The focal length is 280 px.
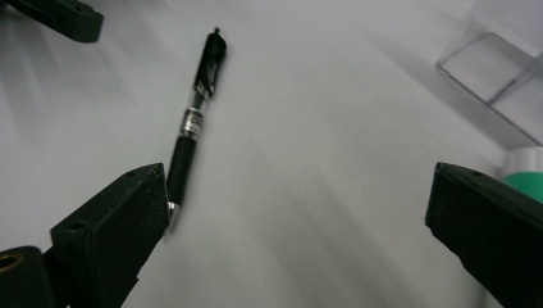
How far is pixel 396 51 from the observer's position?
19.6 centimetres

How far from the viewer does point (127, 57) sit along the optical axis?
0.204 meters

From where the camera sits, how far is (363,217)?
14.4cm

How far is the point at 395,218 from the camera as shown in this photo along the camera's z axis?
14.3cm

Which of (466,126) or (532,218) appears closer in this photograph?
(532,218)

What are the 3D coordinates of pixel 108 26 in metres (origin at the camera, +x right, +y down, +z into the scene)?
(-0.130, -0.102, 0.221)

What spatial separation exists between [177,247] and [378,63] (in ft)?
0.562

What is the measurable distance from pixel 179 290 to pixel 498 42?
0.258 metres

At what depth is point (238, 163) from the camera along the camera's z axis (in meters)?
0.160

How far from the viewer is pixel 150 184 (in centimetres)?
8.0

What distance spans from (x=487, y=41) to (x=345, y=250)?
0.183 m

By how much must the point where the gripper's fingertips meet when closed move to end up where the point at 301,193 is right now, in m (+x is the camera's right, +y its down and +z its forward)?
(0.008, 0.015, 0.039)

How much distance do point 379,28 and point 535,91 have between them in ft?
0.351

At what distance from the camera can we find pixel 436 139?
16.3cm

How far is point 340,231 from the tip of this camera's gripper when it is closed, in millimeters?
51

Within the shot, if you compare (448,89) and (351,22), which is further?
(351,22)

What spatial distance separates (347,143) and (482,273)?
0.100m

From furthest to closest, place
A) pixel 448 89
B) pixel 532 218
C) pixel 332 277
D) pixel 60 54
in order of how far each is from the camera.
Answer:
pixel 60 54 > pixel 448 89 > pixel 332 277 > pixel 532 218

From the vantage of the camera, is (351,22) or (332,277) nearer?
(332,277)

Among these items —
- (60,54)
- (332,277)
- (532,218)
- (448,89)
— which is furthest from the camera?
(60,54)

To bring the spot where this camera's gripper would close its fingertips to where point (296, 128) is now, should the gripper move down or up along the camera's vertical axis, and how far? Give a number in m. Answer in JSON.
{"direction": "up", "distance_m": 0.022}

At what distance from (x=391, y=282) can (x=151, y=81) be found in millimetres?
188

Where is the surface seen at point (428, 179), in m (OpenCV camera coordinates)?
(0.086, 0.014, 0.152)

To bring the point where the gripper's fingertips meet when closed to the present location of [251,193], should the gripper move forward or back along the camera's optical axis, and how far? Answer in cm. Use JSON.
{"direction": "forward", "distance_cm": 4.0}

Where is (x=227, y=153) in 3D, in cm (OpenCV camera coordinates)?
(-2.6, 0.0, 16.4)

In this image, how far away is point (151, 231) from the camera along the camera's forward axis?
0.079 metres

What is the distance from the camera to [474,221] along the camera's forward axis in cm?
7.4
